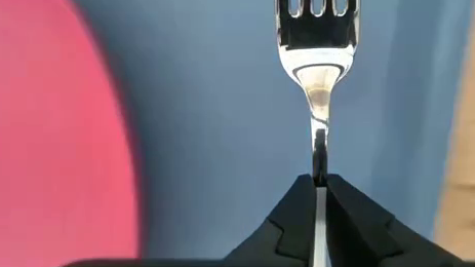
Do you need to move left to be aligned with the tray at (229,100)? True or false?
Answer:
true
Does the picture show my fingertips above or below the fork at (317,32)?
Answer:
below
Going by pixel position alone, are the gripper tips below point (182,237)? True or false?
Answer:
false
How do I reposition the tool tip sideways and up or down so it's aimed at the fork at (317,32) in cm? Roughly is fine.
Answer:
left: 0 cm / up: 5 cm
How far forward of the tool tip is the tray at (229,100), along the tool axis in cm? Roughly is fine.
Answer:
4 cm
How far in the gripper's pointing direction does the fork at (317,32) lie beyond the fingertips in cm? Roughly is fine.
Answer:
1 cm
